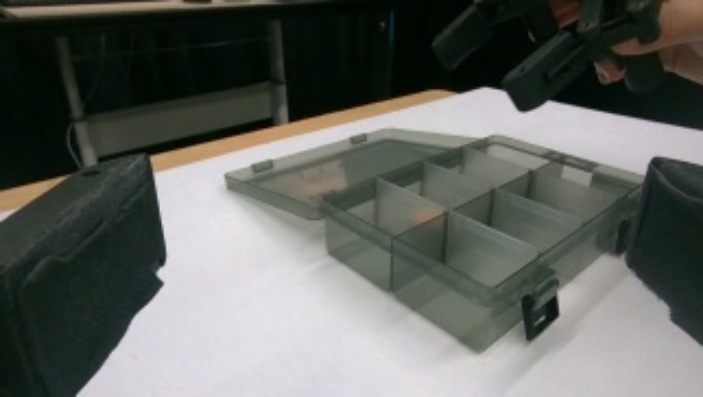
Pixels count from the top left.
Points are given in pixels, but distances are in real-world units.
How far off is point (315,75) from point (559,195)? -> about 179.0 cm
What's the distance from my viewpoint to point (546,308)? -> about 24.2 cm
Distance of point (223,46) from the lens? -> about 181.9 cm
I'm trying to tell which is farther from the camera, point (315,75) or point (559,195). -> point (315,75)
am i right that point (535,38) is further from camera than point (492,282)
(yes/no) -> yes
